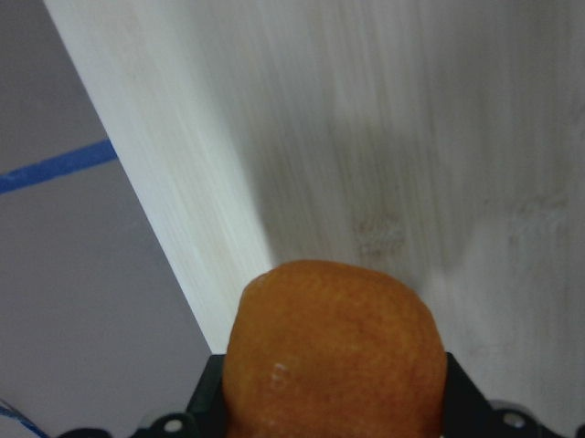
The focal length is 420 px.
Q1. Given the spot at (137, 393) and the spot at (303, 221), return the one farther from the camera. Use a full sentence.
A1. Comparing the spot at (303, 221) and the spot at (137, 393), the more distant object is the spot at (137, 393).

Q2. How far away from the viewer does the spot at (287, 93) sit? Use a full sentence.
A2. From the look of it, the spot at (287, 93) is 6.0 inches from the camera.

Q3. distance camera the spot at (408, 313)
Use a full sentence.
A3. The z-distance from the camera to the spot at (408, 313) is 5.1 inches.

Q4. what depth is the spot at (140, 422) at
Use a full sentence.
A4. The image puts the spot at (140, 422) at a depth of 11.7 inches.

